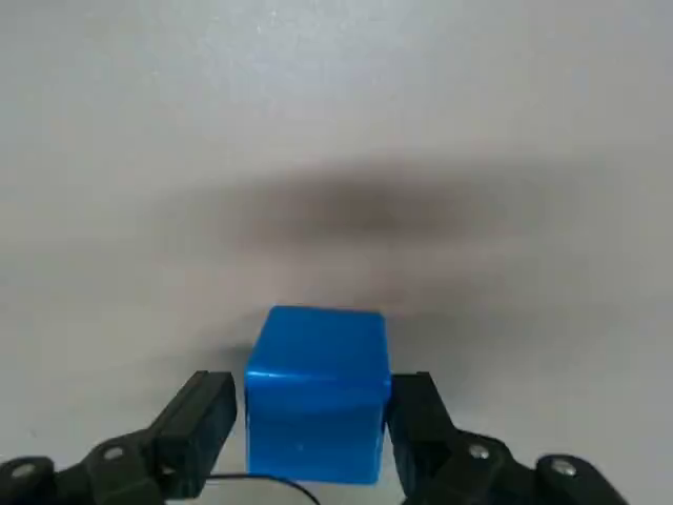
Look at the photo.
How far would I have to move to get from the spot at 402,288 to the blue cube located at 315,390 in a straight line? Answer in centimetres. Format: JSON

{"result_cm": 6}

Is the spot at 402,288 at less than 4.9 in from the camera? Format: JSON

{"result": false}

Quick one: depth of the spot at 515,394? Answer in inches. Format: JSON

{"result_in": 7}

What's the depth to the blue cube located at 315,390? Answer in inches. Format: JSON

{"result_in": 5}

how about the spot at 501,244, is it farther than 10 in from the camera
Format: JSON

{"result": false}

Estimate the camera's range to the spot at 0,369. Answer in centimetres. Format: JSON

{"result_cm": 20}

